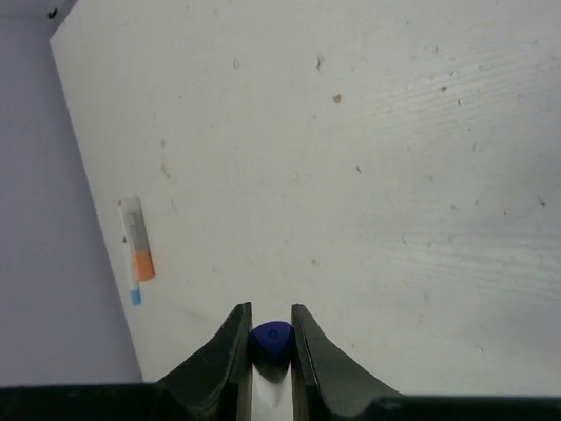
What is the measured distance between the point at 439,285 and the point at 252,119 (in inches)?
7.45

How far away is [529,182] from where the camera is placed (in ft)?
0.646

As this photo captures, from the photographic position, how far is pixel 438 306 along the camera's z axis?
9.84 inches

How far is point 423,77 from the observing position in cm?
22.4

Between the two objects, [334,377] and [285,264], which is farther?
[285,264]

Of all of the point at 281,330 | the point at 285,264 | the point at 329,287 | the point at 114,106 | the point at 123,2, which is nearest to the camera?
the point at 281,330

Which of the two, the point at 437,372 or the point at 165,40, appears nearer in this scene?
the point at 437,372

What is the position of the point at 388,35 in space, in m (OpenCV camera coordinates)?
(0.060, -0.097, 0.233)

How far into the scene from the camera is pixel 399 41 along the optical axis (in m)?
0.229

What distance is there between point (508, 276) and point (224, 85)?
259 mm

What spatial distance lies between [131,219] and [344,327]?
1.185 ft

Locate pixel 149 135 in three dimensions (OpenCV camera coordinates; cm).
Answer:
(-15.2, -8.6, 48.2)

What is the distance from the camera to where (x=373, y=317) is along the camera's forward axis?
0.291 meters

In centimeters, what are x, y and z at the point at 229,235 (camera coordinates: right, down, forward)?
(-5.0, 2.5, 40.8)

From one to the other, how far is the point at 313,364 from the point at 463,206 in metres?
0.170

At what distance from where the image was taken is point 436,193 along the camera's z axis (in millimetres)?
234

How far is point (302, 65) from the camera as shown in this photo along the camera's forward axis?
0.935 ft

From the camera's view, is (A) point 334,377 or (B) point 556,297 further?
(B) point 556,297

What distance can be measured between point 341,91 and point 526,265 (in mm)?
146

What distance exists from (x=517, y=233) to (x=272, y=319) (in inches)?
9.40

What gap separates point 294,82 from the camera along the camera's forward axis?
294 mm

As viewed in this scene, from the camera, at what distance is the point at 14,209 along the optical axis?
66.2cm

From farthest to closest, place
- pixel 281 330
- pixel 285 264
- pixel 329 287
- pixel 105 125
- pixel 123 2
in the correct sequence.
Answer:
pixel 105 125 > pixel 123 2 > pixel 285 264 > pixel 329 287 > pixel 281 330
